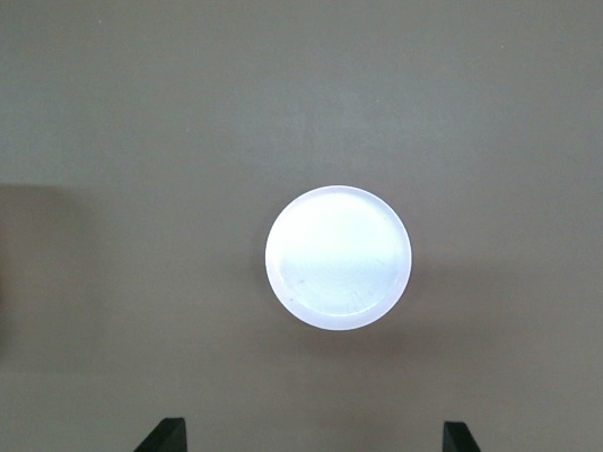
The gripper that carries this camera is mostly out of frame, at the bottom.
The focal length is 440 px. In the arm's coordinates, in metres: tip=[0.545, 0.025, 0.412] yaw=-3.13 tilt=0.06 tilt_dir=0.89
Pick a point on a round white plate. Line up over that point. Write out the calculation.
Round white plate: pixel (338, 257)
Going straight down, the gripper lands at: (347, 269)
Error right in the image ≈ -0.012 m
Error up in the image ≈ 0.015 m
Image right, in the arm's axes = (cos(yaw), sin(yaw)) = (cos(-3.13), sin(-3.13)) = (-1.000, -0.012)
Image up, in the arm's axes = (-sin(yaw), cos(yaw)) = (0.012, -1.000)
Move = error right · image right + error up · image up = -0.012 · (-1.000, -0.012) + 0.015 · (0.012, -1.000) = (0.012, -0.015) m
Target = tip + move = (0.545, 0.025) + (0.012, -0.015) = (0.557, 0.010) m
Distance to move = √(0.012² + (-0.015)²) = 0.019 m
Lined up before the move (within 0.02 m)? 0.019 < 0.02, so yes
